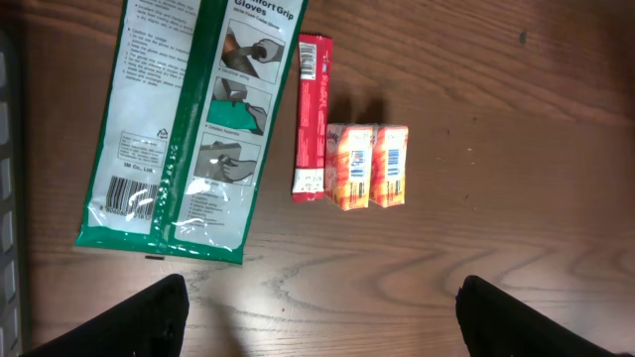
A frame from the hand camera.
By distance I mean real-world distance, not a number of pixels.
As the crow flies, pixel (615, 271) to pixel (313, 225) is 51.8 cm.
From the lens, pixel (178, 110) is about 26.3 cm away.
Comparing how far pixel (313, 225) and pixel (615, 271) are from the camera, the nearer is pixel (313, 225).
Compared with pixel (27, 62), pixel (502, 205) is farther from the lens by 17.1 cm.
